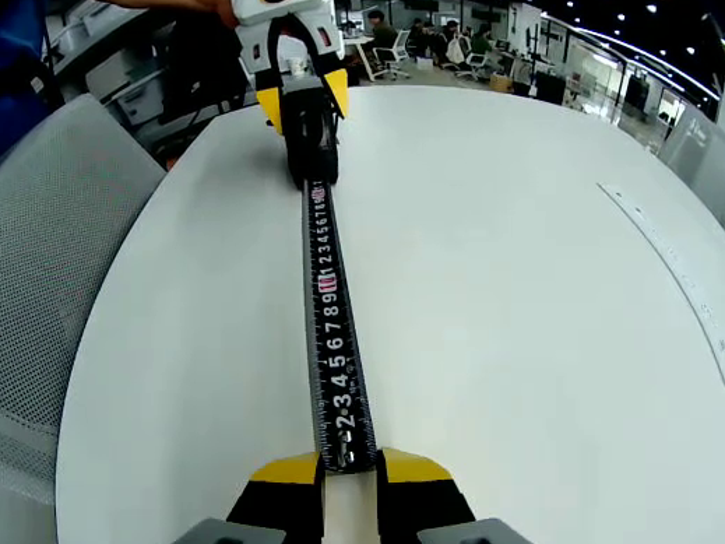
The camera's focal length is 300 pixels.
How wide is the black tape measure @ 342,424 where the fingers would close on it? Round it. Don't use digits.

one inch

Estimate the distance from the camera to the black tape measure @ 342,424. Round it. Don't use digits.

five inches

